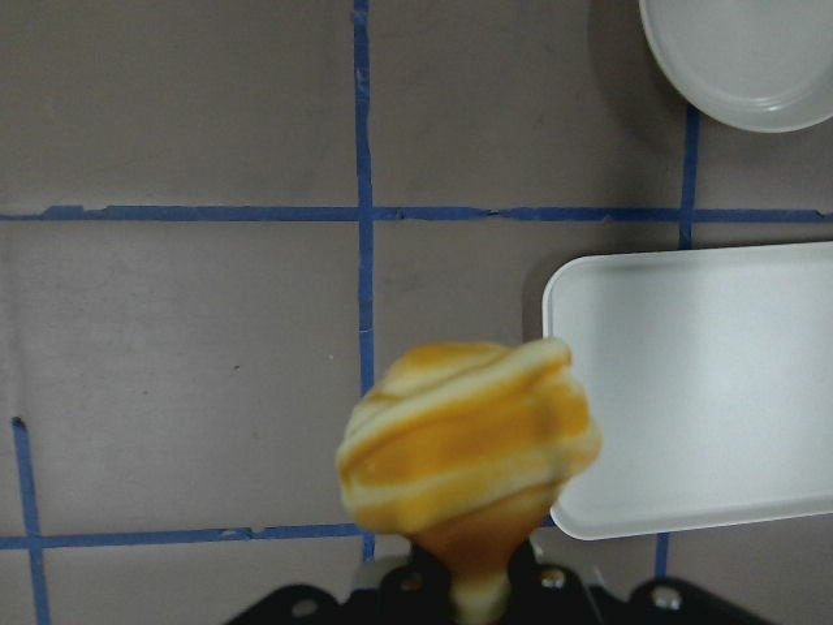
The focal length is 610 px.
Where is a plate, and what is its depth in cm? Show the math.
Location: (700, 345)
Edge pixels: (686, 251), (699, 526)
Apparent span = √((699 − 686)² + (526 − 251)²) = 275 px
Actual span ≈ 22.1 cm
Depth = focal length × actual span ÷ apparent span = 610 × 22.1 ÷ 275 = 49.0 cm
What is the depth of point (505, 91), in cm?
42.2
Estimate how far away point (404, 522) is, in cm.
12.4
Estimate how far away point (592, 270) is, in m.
0.445
